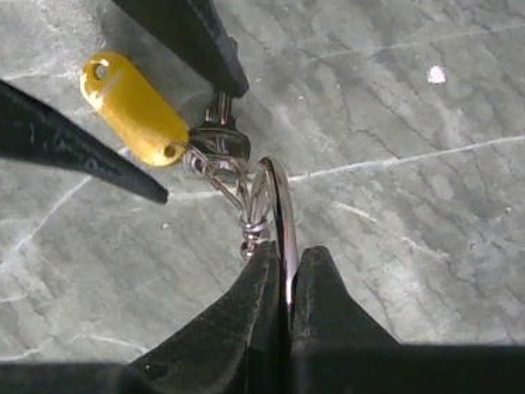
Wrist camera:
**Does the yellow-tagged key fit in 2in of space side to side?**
Yes.

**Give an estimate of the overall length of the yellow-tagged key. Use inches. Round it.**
2in.

